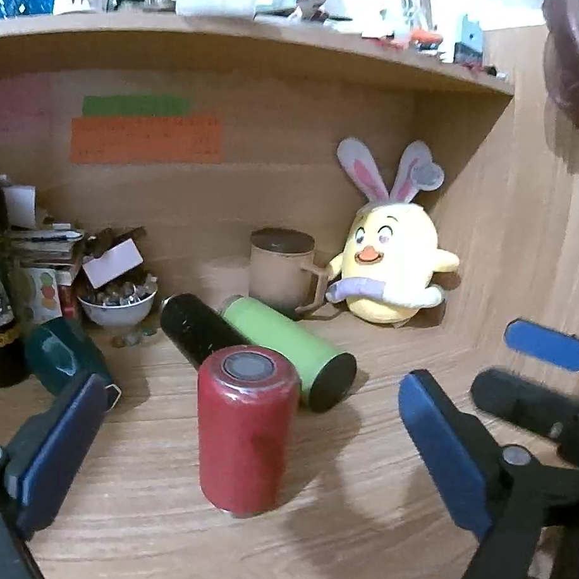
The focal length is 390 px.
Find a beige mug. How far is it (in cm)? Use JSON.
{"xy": [285, 274], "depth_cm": 50.8}
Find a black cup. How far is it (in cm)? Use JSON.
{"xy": [193, 330], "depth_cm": 40.1}
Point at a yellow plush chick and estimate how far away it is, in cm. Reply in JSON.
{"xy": [392, 264], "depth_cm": 49.1}
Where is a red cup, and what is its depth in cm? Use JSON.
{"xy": [247, 432], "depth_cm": 20.0}
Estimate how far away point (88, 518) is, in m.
0.221
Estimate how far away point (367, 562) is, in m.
0.202
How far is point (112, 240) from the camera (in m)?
0.462
